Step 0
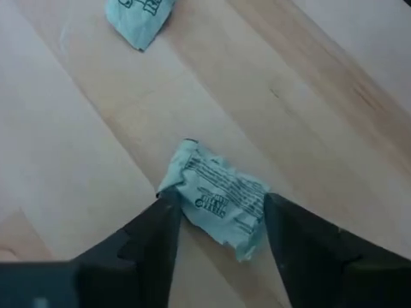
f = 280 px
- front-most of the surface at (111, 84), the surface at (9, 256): The surface at (9, 256).
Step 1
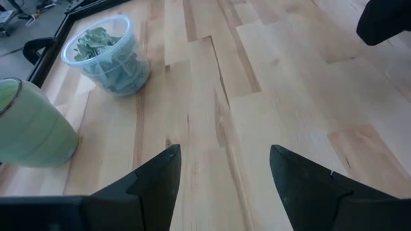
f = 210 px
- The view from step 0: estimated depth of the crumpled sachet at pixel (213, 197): 4 inches.
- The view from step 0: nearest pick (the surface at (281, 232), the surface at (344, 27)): The surface at (281, 232).
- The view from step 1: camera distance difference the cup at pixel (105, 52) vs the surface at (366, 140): 2 inches.
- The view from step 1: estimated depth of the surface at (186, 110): 11 inches.
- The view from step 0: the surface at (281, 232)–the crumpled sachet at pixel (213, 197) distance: 1 inch.
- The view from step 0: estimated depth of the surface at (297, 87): 5 inches.
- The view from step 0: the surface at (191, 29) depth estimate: 5 inches.
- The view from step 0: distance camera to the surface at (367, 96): 6 inches.
